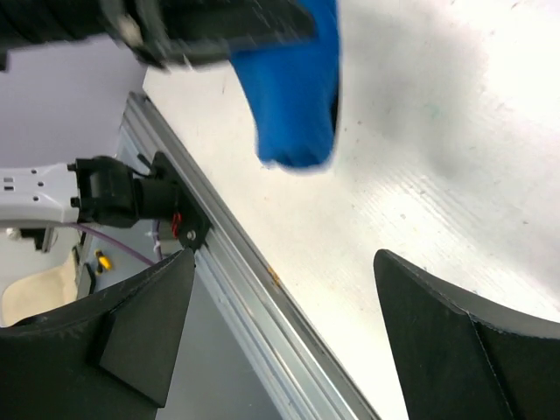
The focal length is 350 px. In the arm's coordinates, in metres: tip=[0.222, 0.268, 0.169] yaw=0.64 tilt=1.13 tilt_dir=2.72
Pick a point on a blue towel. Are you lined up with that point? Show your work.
Blue towel: at (289, 82)
Going straight down, the gripper lands at: (439, 244)
Gap right in the image ≈ -0.017 m
Gap up in the image ≈ 0.089 m
Image right, in the arm's axes = (cos(yaw), sin(yaw)) = (cos(0.64), sin(0.64)) = (0.802, 0.597)
Image up, in the arm's axes = (-sin(yaw), cos(yaw)) = (-0.597, 0.802)
Move = gap right × image right + gap up × image up = -0.017 × (0.802, 0.597) + 0.089 × (-0.597, 0.802) = (-0.067, 0.061) m
New position = tip + move = (0.222, 0.268) + (-0.067, 0.061) = (0.155, 0.329) m
Length of the move = √((-0.067)² + 0.061²) = 0.091 m
Lined up (within 0.02 m)? 0.091 ≥ 0.02, so no
